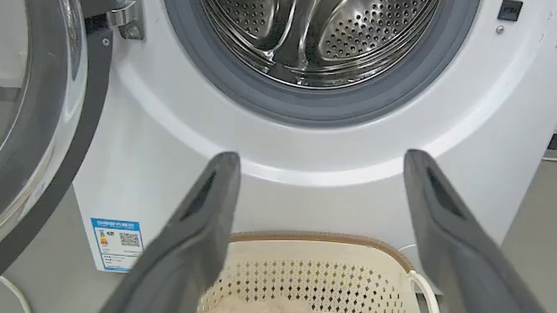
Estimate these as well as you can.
What's the distance from my viewpoint to the surface at (131, 50)?
48.8 cm
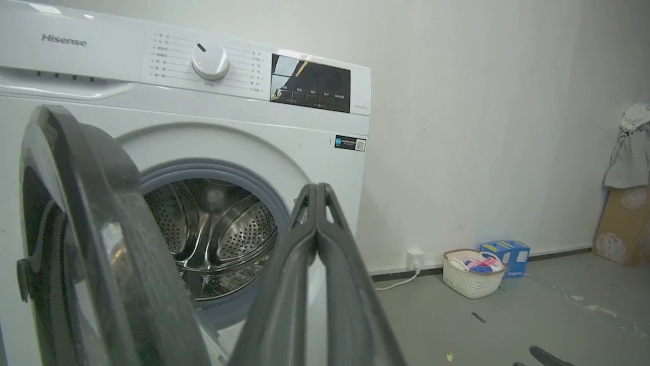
What's the distance from my viewpoint to the surface at (440, 182)?
127.0 cm
